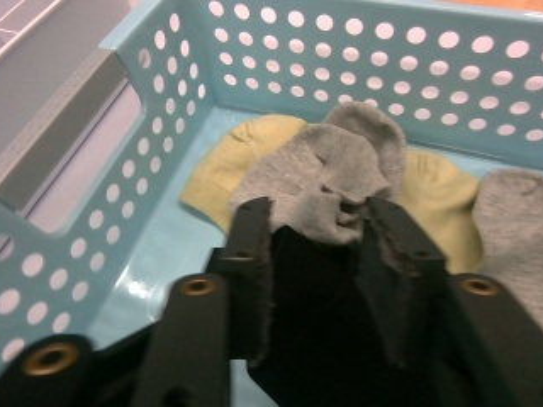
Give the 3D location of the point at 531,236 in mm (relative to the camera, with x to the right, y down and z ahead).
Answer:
(111, 14, 151)

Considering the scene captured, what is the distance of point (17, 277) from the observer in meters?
0.14

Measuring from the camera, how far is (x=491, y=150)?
20.8cm

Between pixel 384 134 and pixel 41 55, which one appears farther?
pixel 41 55

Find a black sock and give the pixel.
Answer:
(313, 297)

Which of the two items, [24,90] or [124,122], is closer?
[24,90]

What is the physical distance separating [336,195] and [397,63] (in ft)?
0.30

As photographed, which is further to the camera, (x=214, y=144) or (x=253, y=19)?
(x=214, y=144)

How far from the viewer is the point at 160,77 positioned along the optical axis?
19.5 centimetres

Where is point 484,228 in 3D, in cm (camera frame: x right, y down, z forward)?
(9.4, 1.1, 15.9)

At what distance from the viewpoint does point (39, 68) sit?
0.20 metres

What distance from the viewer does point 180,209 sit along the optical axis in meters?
0.21

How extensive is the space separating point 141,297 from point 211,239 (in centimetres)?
4.5

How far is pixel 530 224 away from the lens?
153mm

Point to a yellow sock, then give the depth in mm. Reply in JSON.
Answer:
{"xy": [257, 139], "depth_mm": 209}

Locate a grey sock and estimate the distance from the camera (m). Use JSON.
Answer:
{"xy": [326, 165], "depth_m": 0.186}

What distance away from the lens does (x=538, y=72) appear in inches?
6.52

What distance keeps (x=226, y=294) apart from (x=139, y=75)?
149 millimetres

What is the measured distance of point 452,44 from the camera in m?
0.17

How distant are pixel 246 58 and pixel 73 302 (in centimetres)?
15.8
